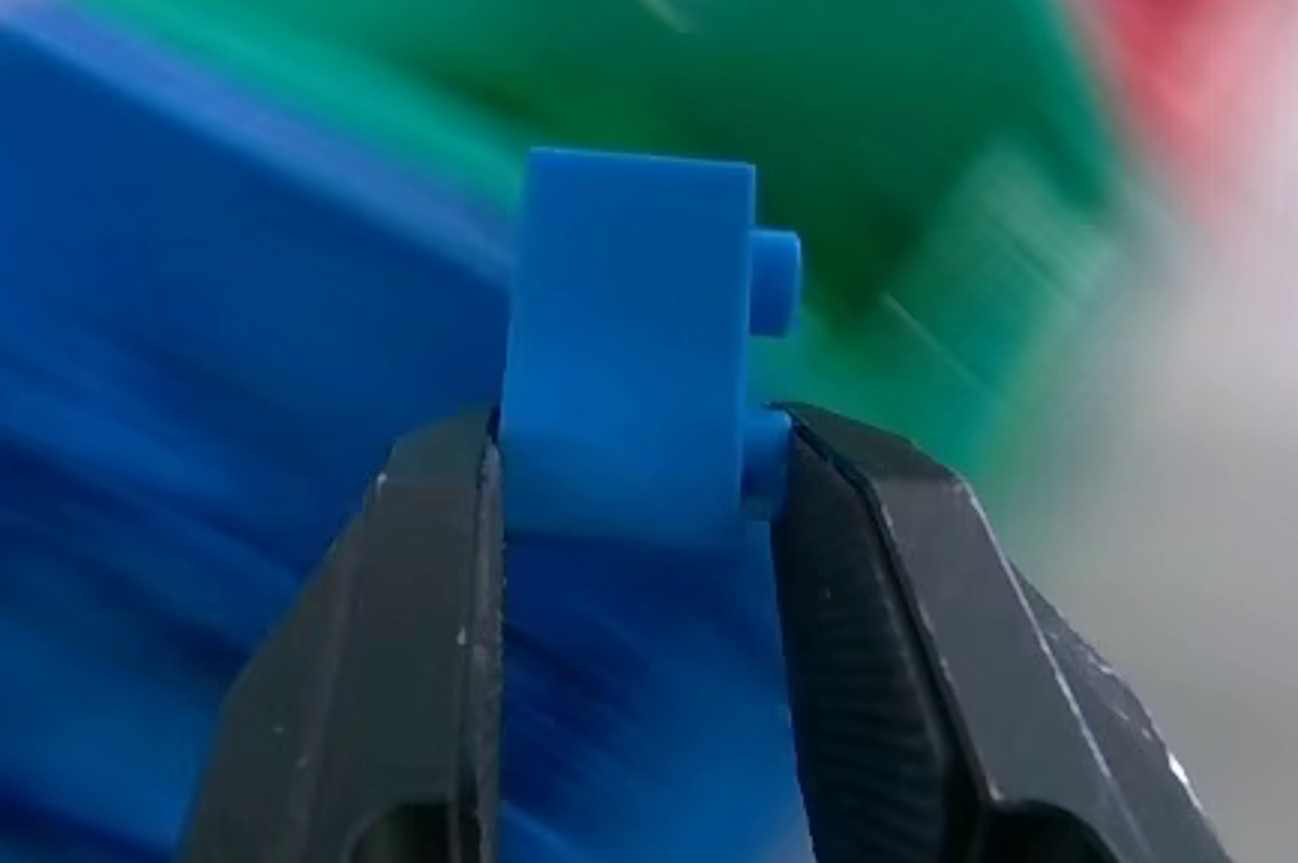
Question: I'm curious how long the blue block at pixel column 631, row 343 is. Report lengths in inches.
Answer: approximately 1 in

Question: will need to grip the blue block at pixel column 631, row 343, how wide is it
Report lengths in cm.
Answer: approximately 2 cm

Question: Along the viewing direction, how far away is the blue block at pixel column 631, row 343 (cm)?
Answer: approximately 9 cm

